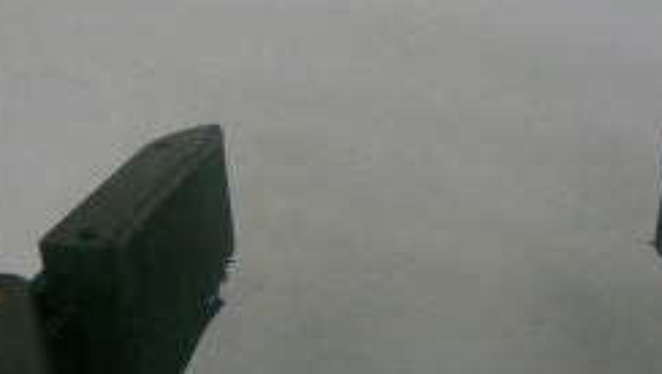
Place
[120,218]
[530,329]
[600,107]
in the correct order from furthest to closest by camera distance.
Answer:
1. [600,107]
2. [530,329]
3. [120,218]

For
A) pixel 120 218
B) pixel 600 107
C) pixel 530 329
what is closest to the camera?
pixel 120 218

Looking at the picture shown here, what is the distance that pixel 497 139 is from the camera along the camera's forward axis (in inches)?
5.34

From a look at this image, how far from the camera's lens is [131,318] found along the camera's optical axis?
0.232 feet

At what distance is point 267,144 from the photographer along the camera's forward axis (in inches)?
5.43

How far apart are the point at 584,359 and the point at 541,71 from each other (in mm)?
71

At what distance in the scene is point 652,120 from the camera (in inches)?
5.34

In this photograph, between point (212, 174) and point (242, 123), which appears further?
point (242, 123)

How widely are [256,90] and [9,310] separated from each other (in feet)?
0.286

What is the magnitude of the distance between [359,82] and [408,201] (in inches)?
1.35

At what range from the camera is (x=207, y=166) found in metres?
0.091

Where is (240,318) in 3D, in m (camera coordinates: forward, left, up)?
(0.122, 0.018, -0.026)

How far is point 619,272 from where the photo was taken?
0.120 meters

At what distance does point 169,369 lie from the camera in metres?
0.079

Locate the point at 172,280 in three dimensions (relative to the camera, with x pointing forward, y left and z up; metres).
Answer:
(0.080, 0.020, -0.012)

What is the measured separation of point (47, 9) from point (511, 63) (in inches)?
4.77

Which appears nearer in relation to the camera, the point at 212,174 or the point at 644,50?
the point at 212,174

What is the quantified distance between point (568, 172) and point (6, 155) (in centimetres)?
12.8

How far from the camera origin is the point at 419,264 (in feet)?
0.406

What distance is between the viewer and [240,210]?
0.435ft

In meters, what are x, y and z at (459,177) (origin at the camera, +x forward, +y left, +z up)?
(0.132, -0.030, 0.002)

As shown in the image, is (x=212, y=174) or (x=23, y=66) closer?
(x=212, y=174)
